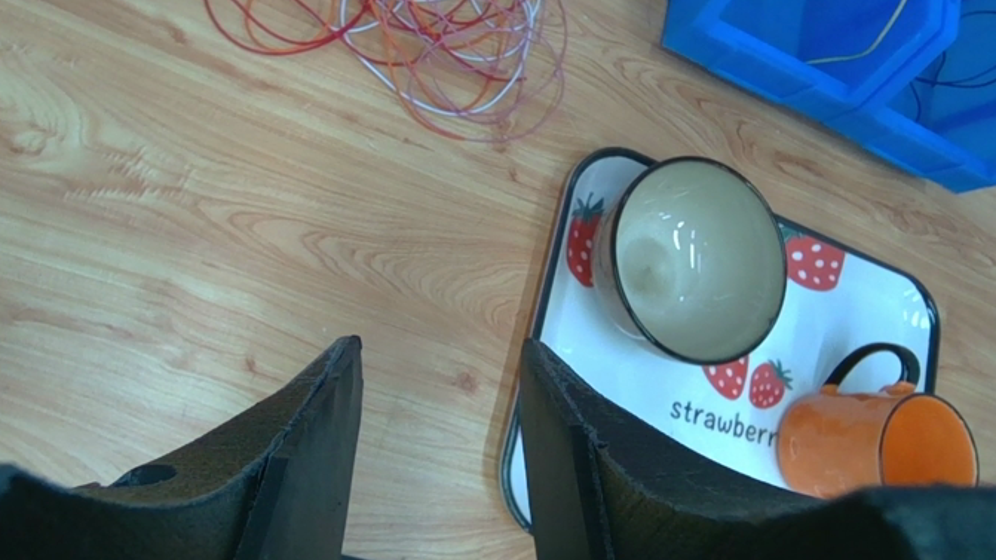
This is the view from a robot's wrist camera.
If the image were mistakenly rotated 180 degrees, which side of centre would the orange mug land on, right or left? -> left
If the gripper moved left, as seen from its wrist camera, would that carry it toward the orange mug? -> no
